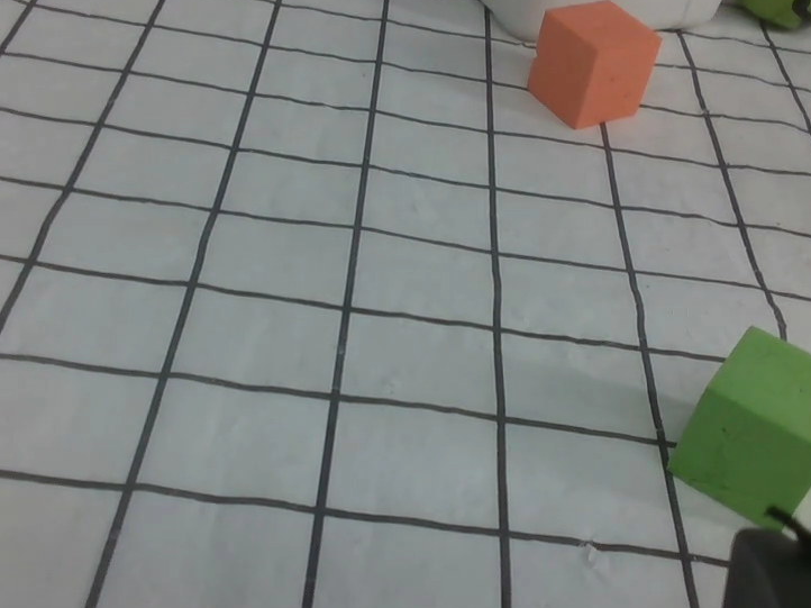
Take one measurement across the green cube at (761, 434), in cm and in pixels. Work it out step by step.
Actual span: about 4.8 cm
Edge pixels: (722, 504), (807, 353)
Span in pixels = sqrt((807 - 722)^2 + (504 - 353)^2) = 173 px
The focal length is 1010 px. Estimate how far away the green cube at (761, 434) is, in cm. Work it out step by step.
Depth = focal length * actual span / span in pixels = 1010 * 4.8 / 173 = 28.0 cm
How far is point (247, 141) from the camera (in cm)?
38.9
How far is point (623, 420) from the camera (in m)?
0.307
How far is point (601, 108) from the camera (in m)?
0.436
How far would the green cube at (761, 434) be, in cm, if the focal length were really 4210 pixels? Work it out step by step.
Depth = focal length * actual span / span in pixels = 4210 * 4.8 / 173 = 116.8 cm
